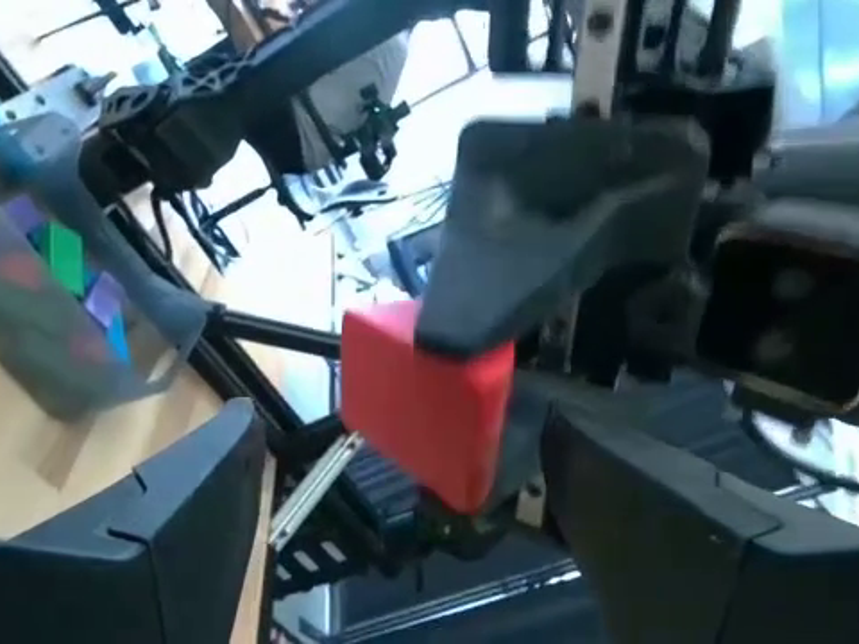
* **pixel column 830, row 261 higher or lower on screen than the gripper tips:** higher
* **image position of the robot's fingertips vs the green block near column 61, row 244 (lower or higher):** lower
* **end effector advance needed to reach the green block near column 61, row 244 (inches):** 13.5
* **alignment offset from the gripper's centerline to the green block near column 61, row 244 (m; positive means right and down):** [-0.232, 0.035]
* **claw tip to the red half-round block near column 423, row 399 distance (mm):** 7
